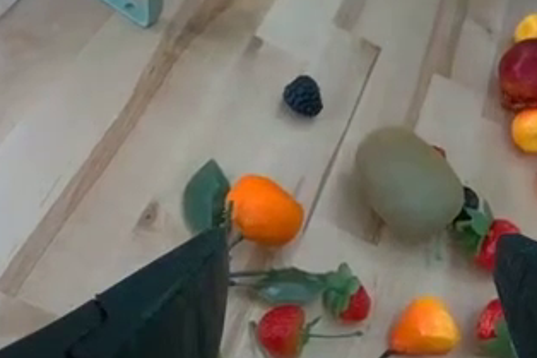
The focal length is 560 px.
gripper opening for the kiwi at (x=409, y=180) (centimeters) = 7.3
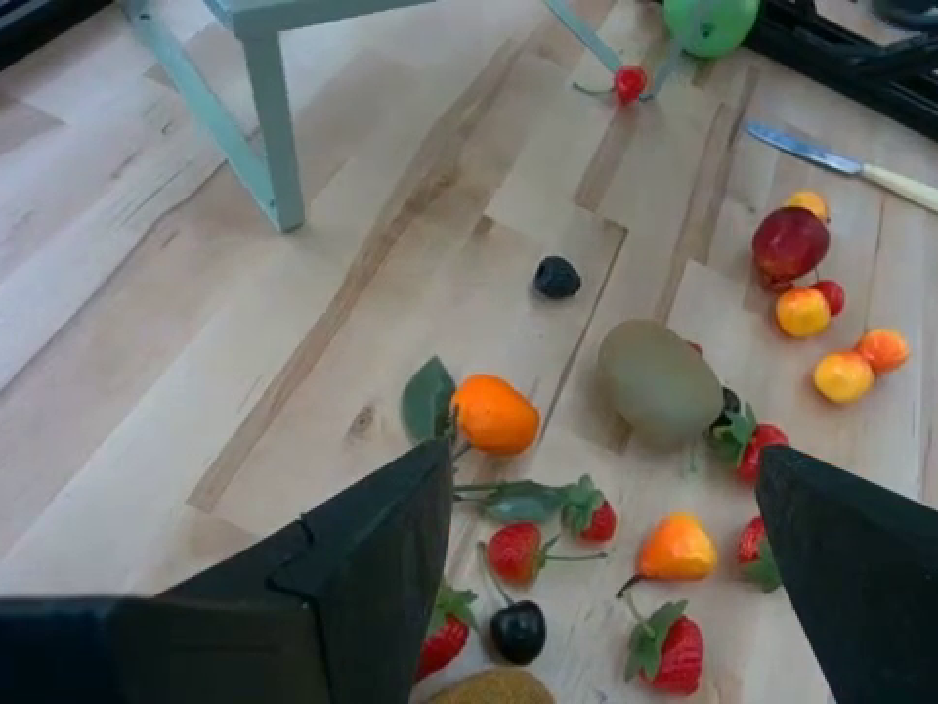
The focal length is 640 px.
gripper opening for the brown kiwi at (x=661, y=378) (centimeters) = 7.3
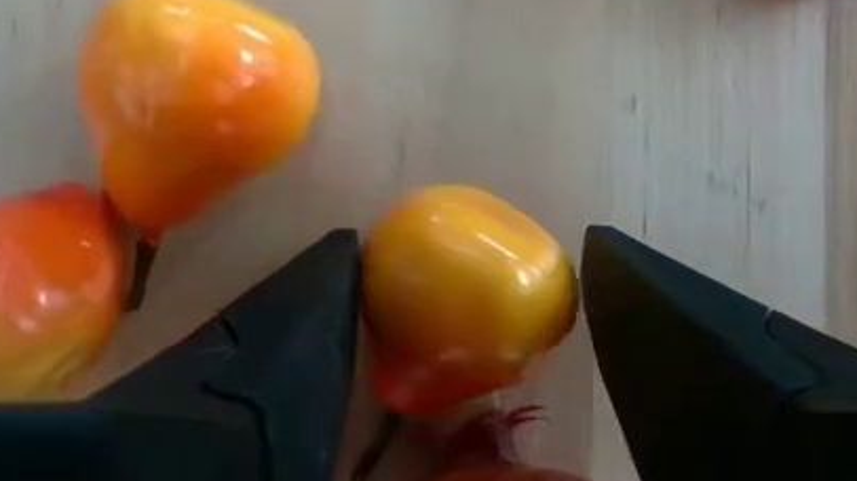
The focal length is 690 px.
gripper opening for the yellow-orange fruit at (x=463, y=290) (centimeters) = 3.0
